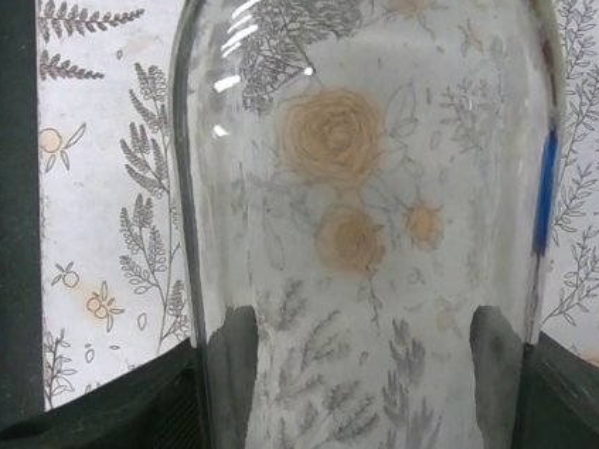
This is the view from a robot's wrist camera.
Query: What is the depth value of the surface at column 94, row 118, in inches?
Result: About 9.4 inches.
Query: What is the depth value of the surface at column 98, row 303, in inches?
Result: About 9.6 inches.
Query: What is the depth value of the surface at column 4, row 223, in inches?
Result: About 9.5 inches.
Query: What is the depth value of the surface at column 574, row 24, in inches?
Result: About 10.1 inches.
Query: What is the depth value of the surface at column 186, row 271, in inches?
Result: About 9.6 inches.
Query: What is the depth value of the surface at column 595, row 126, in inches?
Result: About 10.3 inches.
